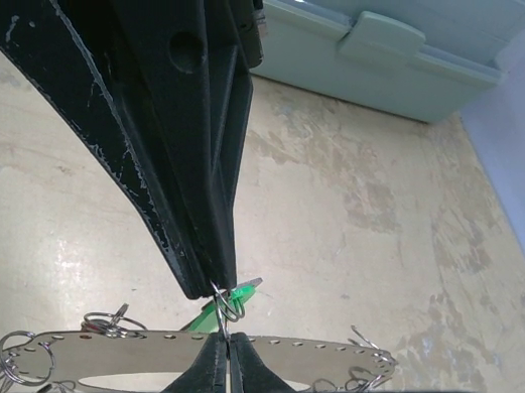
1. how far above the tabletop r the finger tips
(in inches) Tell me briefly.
The tips are 8.8 inches up.
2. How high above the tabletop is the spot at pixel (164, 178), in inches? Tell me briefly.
Its height is 10.2 inches.
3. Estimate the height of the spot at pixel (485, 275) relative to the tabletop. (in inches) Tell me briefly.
Its height is 0.0 inches.
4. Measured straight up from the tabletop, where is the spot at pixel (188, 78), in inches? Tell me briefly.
It's 11.3 inches up.
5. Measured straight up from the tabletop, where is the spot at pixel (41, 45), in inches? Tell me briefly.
It's 11.1 inches up.
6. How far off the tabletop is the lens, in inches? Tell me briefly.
It's 14.1 inches up.
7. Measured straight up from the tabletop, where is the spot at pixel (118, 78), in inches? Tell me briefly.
Its height is 10.9 inches.
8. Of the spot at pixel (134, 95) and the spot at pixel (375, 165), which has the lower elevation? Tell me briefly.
It's the spot at pixel (375, 165).
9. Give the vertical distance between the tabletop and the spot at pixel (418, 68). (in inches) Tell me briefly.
Its height is 3.7 inches.
